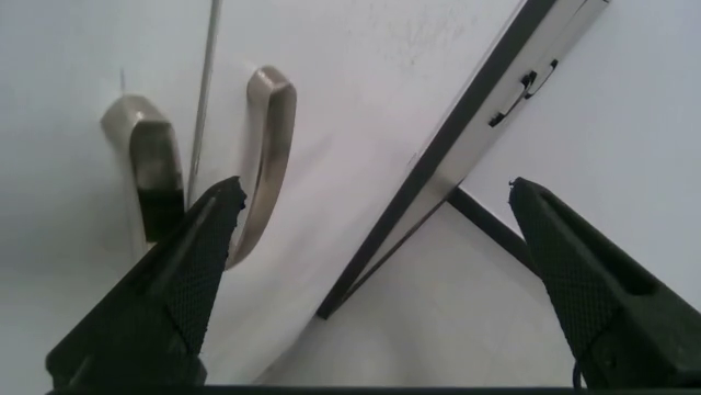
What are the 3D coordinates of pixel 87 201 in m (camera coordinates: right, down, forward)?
(-0.085, -0.001, 0.116)

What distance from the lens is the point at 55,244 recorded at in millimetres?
116

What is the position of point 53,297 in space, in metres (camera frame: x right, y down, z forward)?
(-0.106, 0.034, 0.127)

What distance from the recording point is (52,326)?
0.135 metres

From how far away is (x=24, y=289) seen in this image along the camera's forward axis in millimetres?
117

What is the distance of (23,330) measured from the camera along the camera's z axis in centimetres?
12.6

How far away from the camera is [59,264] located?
12.2 centimetres

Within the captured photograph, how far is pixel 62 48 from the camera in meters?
0.087

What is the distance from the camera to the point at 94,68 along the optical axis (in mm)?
95

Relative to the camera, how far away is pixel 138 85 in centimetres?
10.7

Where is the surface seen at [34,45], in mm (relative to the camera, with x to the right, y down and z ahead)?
(-74, -37, 83)

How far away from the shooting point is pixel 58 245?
4.61 inches

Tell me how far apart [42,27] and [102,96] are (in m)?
0.021

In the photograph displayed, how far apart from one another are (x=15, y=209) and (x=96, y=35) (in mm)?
54

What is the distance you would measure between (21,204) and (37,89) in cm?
3.5
